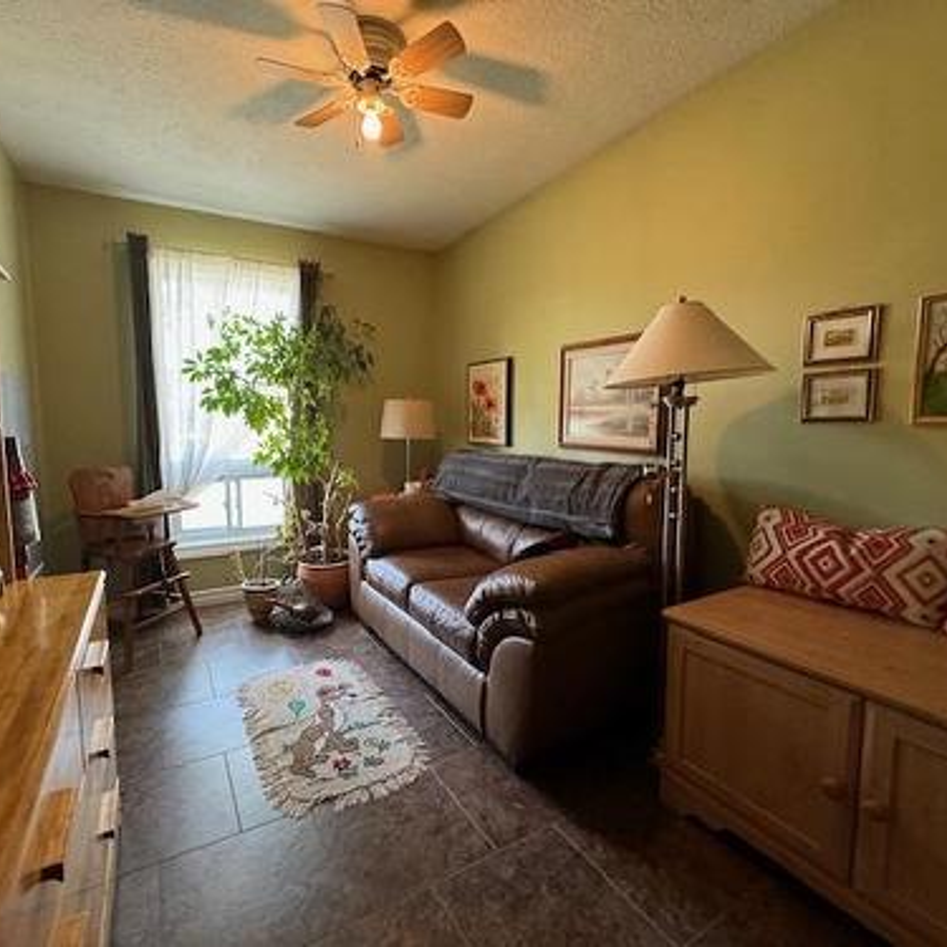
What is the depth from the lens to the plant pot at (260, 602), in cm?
343.8
